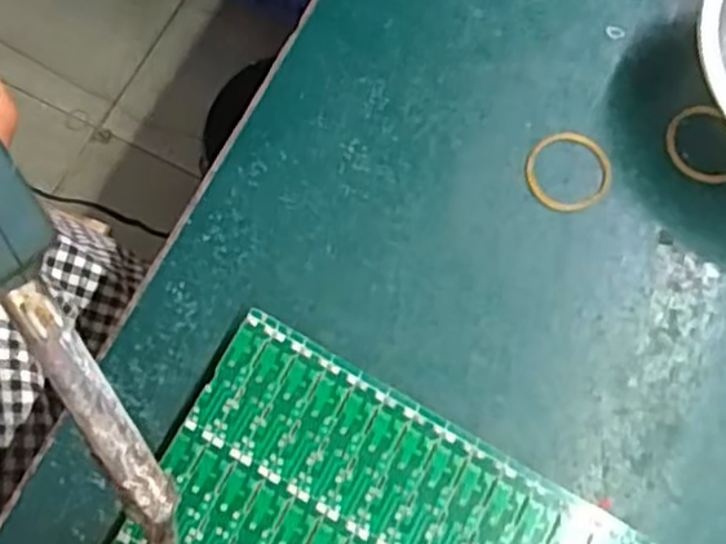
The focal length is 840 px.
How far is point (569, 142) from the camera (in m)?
0.32
